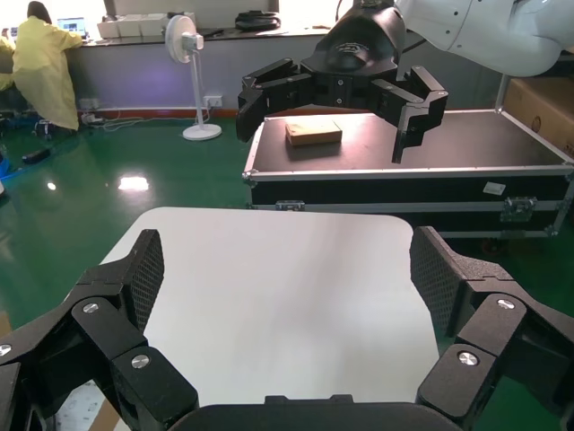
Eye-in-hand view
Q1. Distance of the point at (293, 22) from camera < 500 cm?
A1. Yep

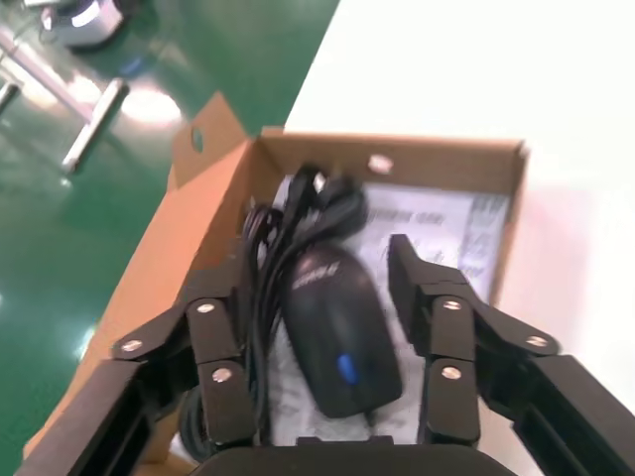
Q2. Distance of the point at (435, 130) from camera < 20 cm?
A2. Nope

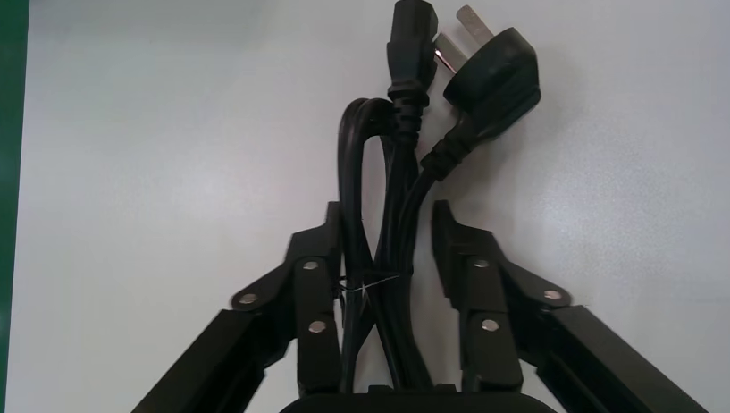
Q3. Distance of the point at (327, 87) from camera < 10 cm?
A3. Nope

